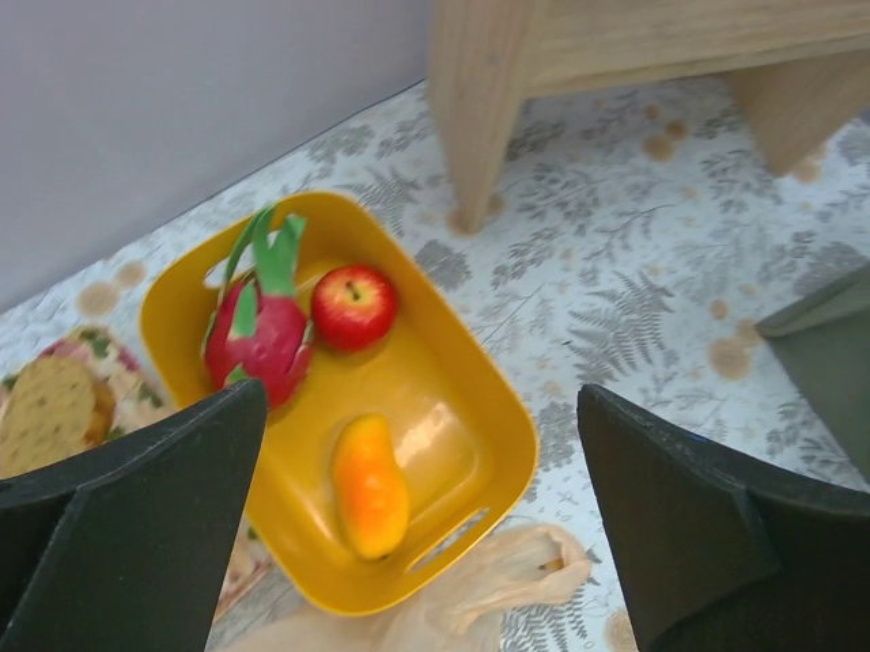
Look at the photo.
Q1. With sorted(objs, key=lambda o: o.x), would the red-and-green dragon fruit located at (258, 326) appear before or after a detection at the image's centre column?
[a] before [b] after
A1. a

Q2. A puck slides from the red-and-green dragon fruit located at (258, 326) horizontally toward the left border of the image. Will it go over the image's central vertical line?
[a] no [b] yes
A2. a

